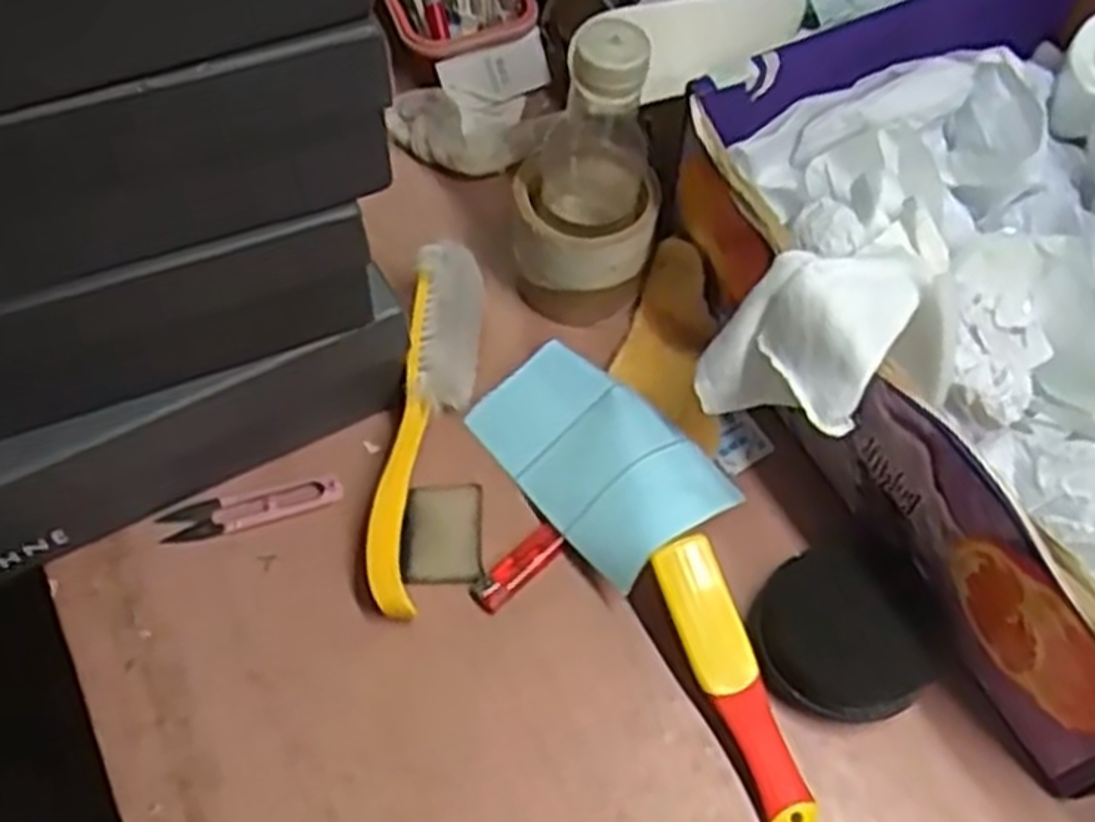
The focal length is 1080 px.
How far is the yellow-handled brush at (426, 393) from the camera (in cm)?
62.8
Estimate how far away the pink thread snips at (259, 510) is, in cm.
62.0
